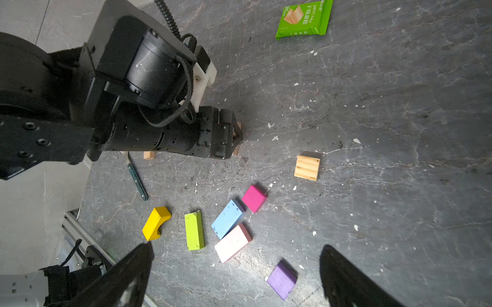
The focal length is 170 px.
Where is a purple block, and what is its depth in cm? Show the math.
Pixel: (282, 279)
Opposite edges: (273, 289), (290, 271)
Apparent size = √((290 − 273)² + (289 − 271)²) = 25 px
Actual size ≈ 3.3 cm
Depth = focal length × actual size ÷ apparent size = 170 × 3.3 ÷ 25 = 22.4 cm
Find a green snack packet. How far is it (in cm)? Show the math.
Pixel: (305, 19)
Opposite edges: (280, 21), (329, 16)
Apparent size = √((329 − 280)² + (21 − 16)²) = 49 px
Actual size ≈ 7.7 cm
Depth = focal length × actual size ÷ apparent size = 170 × 7.7 ÷ 49 = 26.7 cm
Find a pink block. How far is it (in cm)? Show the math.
Pixel: (236, 240)
Opposite edges: (218, 254), (247, 230)
Apparent size = √((247 − 218)² + (254 − 230)²) = 38 px
Actual size ≈ 6.4 cm
Depth = focal length × actual size ÷ apparent size = 170 × 6.4 ÷ 38 = 28.6 cm
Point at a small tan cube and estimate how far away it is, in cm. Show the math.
Pixel: (308, 164)
Opposite edges: (305, 178), (309, 157)
Apparent size = √((309 − 305)² + (178 − 157)²) = 21 px
Actual size ≈ 2.9 cm
Depth = focal length × actual size ÷ apparent size = 170 × 2.9 ÷ 21 = 23.5 cm
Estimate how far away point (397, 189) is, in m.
0.204
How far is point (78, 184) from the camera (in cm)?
63.2
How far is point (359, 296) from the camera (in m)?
0.066
